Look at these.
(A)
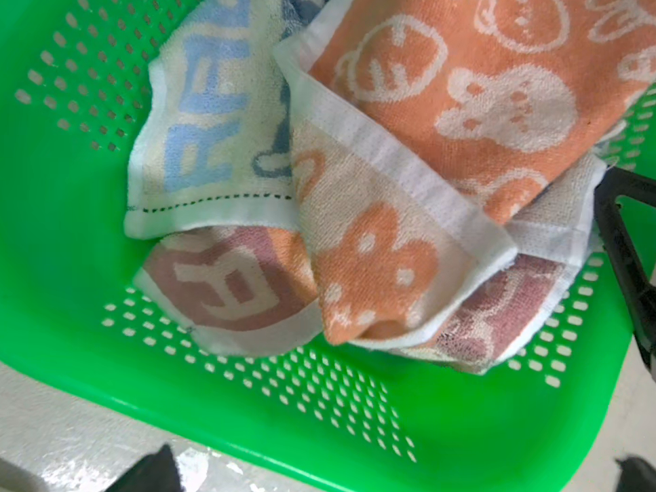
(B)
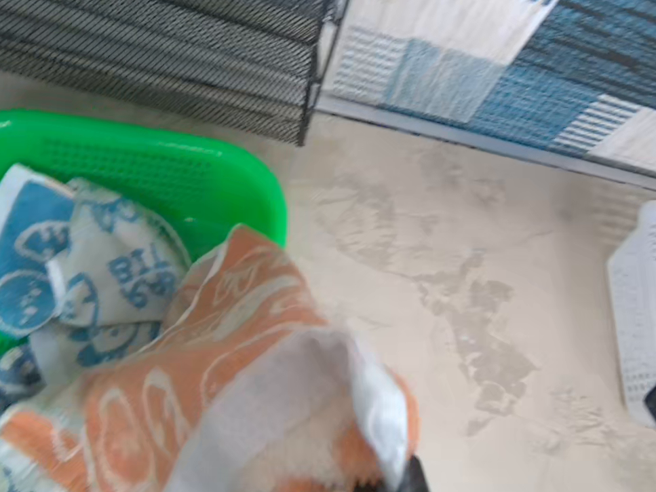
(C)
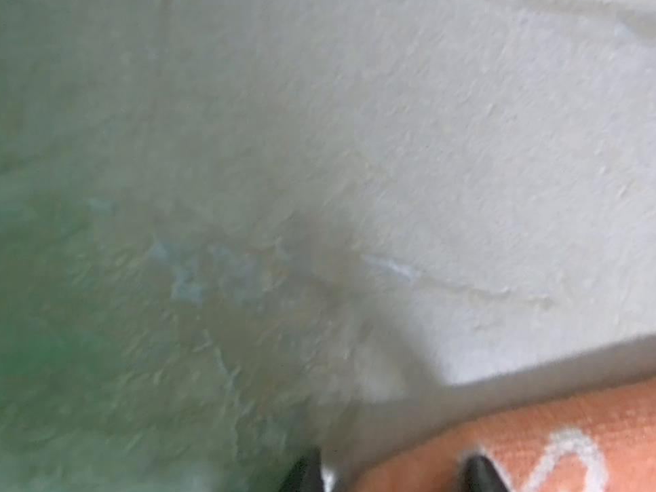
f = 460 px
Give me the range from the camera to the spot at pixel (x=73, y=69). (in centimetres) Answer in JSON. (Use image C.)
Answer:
{"result_cm": 8.3}
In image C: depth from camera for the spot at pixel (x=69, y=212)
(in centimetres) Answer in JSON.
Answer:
{"result_cm": 8.7}
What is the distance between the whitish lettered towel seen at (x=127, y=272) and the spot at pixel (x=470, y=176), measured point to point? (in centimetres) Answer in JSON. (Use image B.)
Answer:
{"result_cm": 41.0}
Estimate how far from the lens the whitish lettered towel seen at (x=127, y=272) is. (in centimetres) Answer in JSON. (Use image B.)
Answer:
{"result_cm": 42.5}
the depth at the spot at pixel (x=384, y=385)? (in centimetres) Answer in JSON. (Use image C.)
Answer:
{"result_cm": 9.7}
